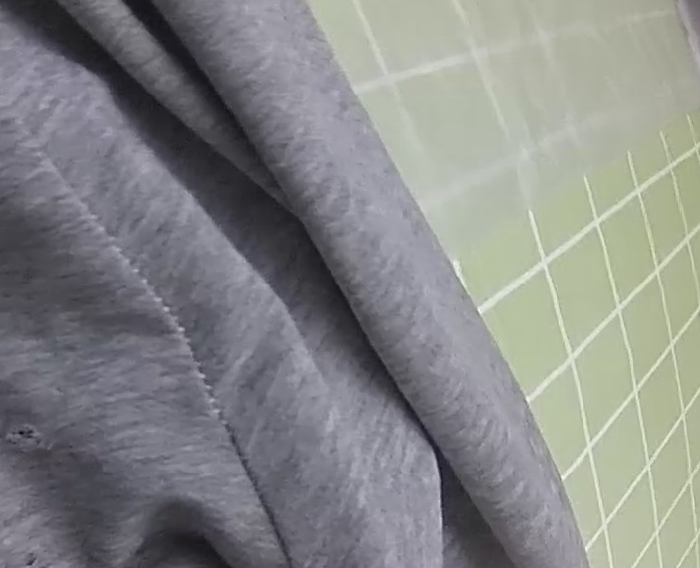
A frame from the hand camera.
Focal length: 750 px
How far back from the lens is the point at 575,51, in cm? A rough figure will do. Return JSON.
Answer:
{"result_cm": 28}
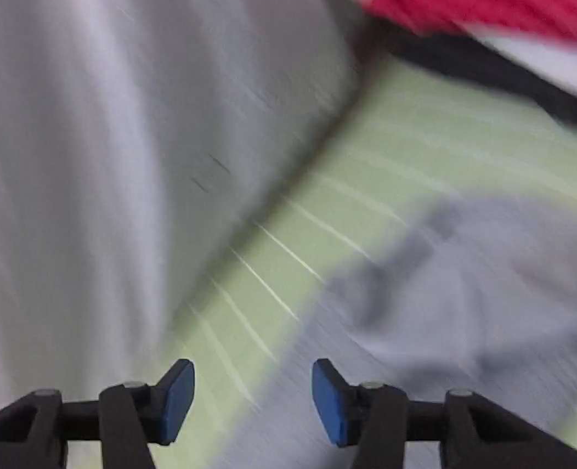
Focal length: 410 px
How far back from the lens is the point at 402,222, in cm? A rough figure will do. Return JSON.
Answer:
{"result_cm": 30}
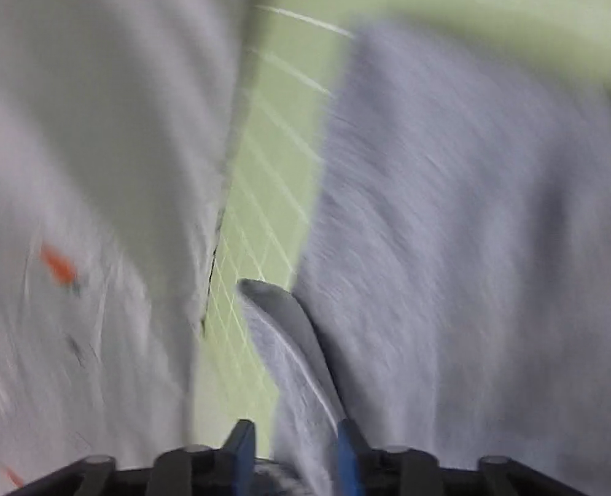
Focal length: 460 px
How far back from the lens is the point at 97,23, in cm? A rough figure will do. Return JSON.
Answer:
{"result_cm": 32}
